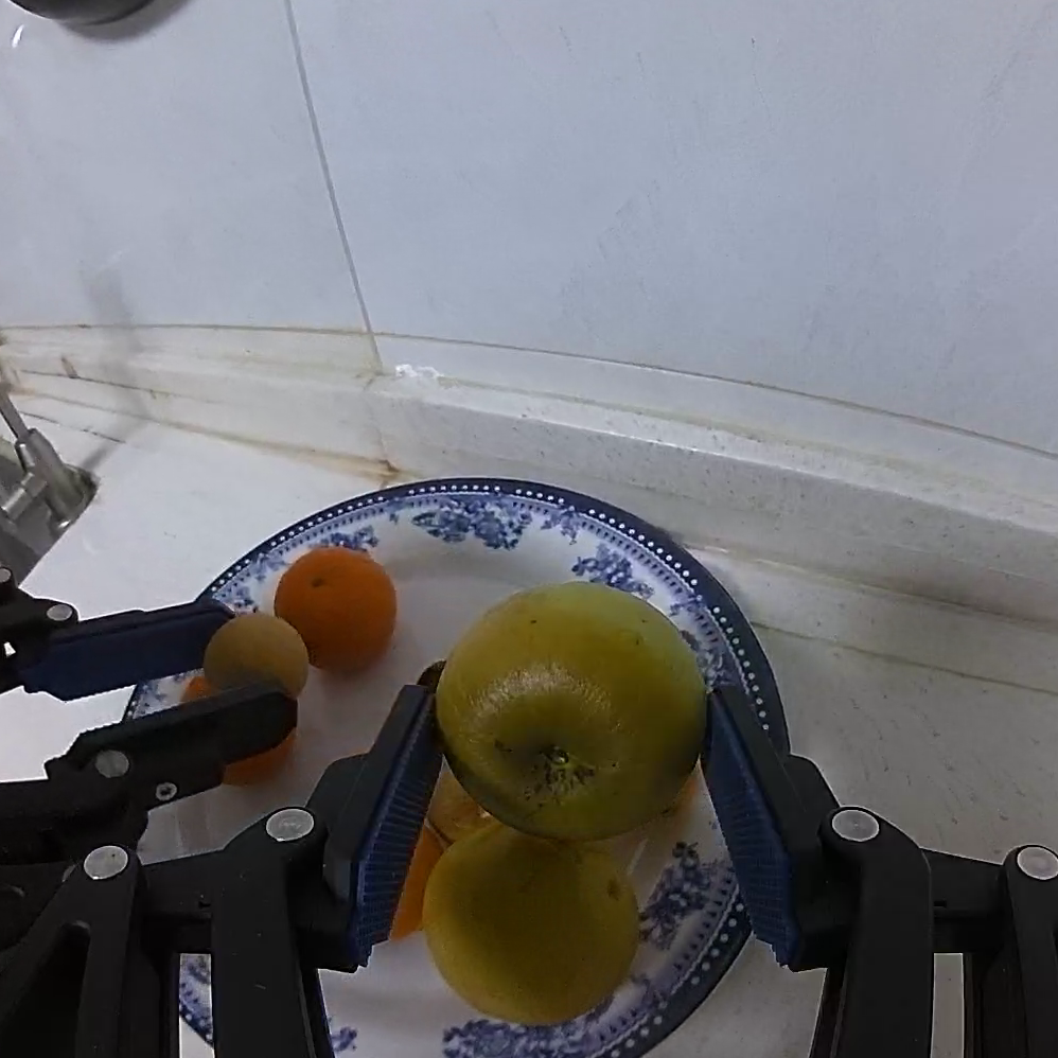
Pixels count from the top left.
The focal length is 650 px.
Based on the image, is the big green fruit seen at [569, 701] more than 0.02 meters across? Answer yes or no.
Answer: Yes.
Please state how far the big green fruit seen at [569, 701] has to travel left/right, up/down and forward/back, in directions relative to the camera, to get to the blue-and-white plate seen at [457, 543]. Measure in meters. Use signs: + is right and down and forward.
Answer: -0.04, -0.02, 0.13
